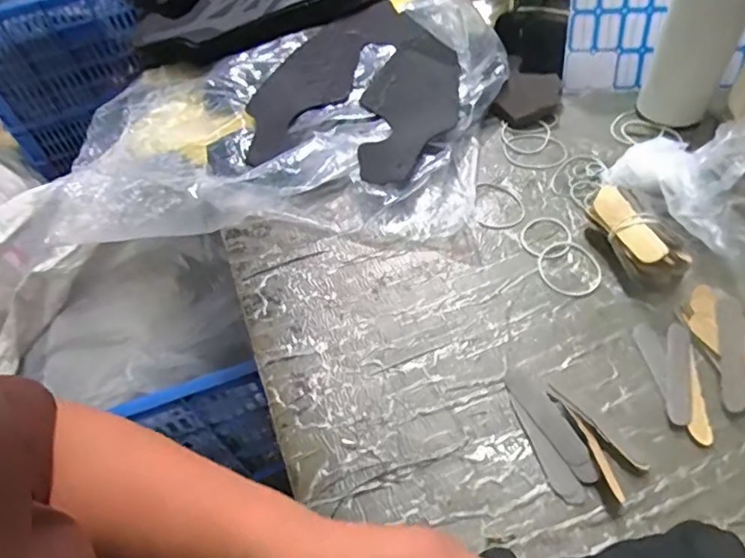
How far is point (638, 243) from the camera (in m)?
0.44
